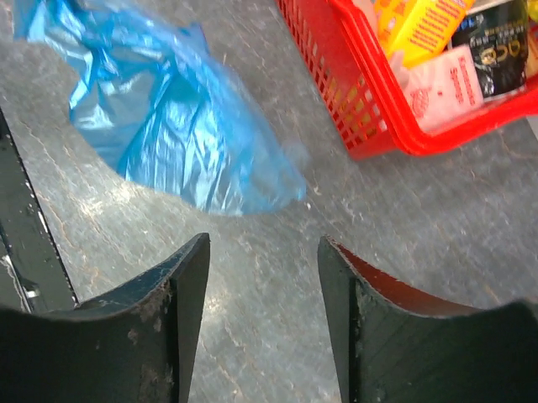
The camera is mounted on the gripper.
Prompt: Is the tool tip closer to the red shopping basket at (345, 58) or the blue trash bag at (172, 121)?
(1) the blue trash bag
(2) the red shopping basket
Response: 1

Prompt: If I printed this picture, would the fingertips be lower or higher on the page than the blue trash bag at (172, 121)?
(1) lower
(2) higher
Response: 1

